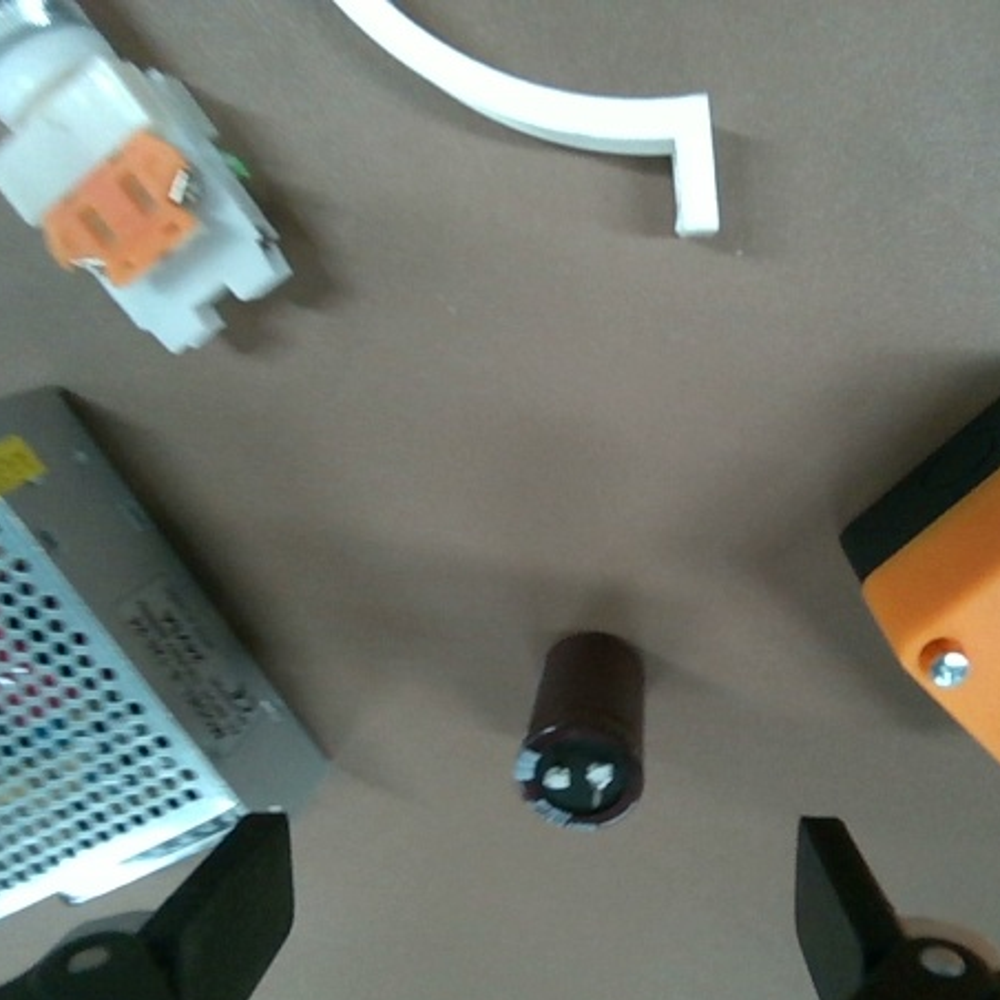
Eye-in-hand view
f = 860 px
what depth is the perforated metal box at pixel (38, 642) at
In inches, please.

Its depth is about 7.9 in.

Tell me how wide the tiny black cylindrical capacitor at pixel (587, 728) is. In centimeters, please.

It measures about 2.6 cm.

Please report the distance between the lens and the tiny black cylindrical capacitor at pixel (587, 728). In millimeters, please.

About 191 mm from the camera.

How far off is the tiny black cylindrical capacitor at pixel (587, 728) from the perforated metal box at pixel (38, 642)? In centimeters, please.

Looks like 13.2 cm.

